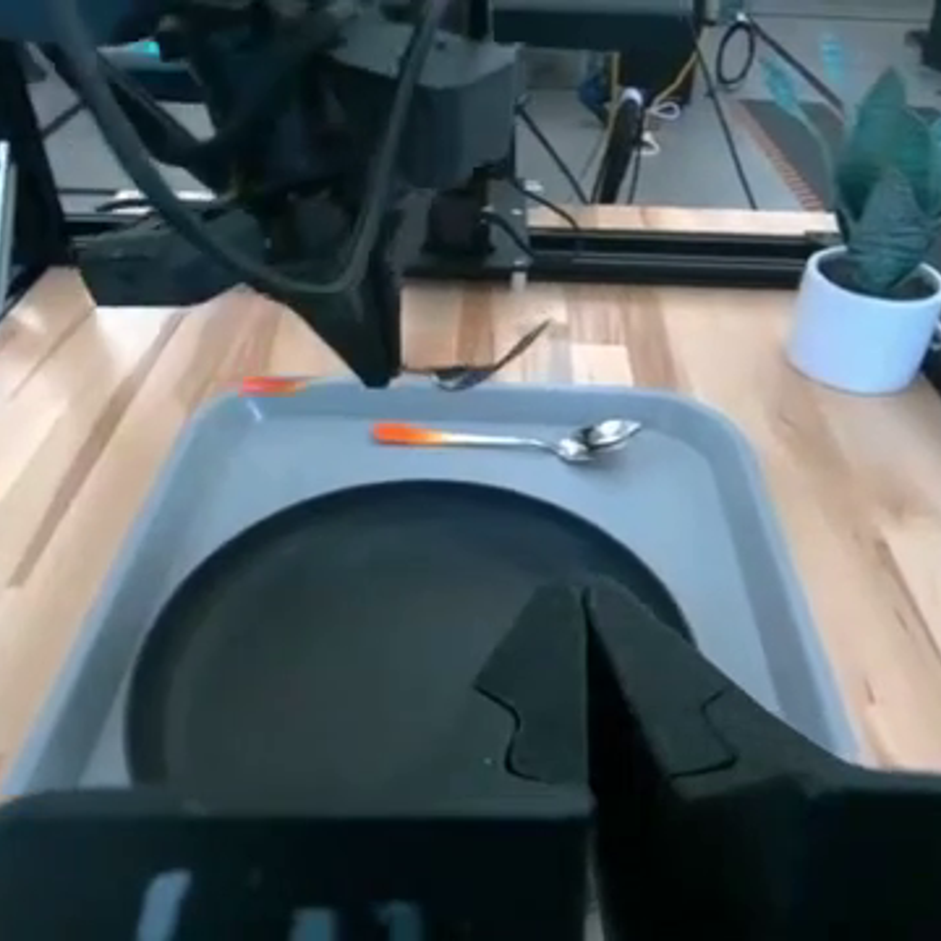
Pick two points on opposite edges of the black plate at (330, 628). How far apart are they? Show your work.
True span ≈ 23.8 cm
Edges: (129, 747), (584, 521)
Span in the image = √((584 − 129)² + (747 − 521)²) = 508 px
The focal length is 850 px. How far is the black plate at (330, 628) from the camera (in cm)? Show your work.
Depth = focal length × true span ÷ span in the image = 850 × 23.8 ÷ 508 = 39.8 cm
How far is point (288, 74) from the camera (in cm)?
26.8
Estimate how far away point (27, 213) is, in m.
0.71
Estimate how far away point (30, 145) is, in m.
0.68
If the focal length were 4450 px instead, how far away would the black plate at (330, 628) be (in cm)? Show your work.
Depth = focal length × true span ÷ span in the image = 4450 × 23.8 ÷ 508 = 208.5 cm
